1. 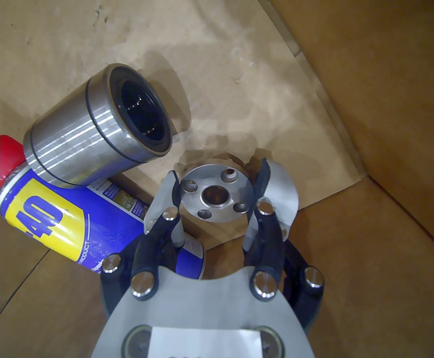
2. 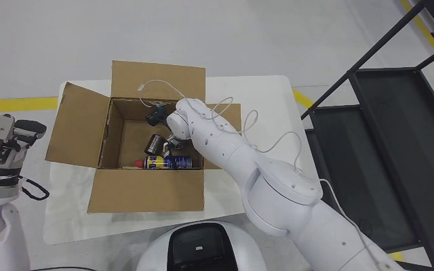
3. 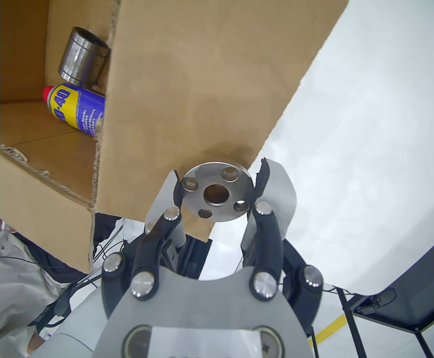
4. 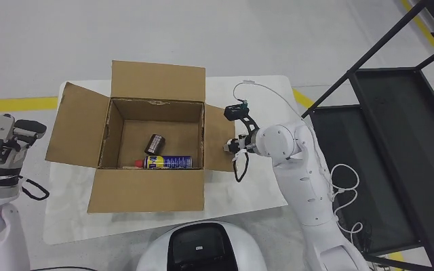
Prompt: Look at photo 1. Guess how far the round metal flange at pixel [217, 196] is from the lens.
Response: 13.7 cm.

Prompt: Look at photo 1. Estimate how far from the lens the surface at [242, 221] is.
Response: 18.4 cm.

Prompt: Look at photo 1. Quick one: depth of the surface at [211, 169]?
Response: 12.1 cm.

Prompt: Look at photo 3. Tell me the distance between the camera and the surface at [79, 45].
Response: 20.8 cm.

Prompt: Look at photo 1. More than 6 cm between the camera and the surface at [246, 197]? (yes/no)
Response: Yes.

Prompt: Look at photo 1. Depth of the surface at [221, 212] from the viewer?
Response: 14.0 cm.

